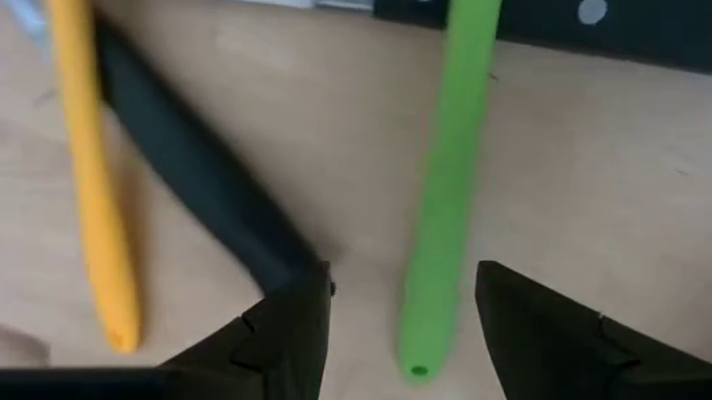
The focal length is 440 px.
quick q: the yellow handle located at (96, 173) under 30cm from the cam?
Yes

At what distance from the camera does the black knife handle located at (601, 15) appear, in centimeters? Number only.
9.7

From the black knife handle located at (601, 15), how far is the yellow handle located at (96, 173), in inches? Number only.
5.5

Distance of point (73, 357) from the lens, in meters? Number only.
0.184

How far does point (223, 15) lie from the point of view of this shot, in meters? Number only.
0.118

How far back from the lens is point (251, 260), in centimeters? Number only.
13.4

